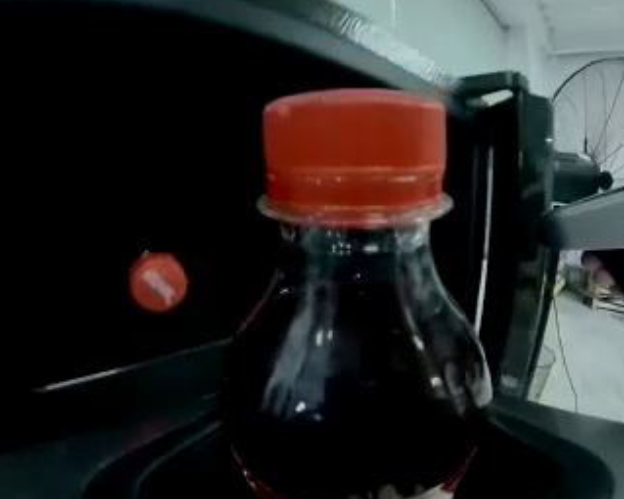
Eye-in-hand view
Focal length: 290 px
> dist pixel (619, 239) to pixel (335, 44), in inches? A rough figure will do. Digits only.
7
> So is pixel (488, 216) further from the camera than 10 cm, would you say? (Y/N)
Y.
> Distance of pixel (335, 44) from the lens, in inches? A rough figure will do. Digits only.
5
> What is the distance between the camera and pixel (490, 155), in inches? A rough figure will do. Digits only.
9
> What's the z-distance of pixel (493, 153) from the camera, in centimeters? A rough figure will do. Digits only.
23
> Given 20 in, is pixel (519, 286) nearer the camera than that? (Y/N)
Y.
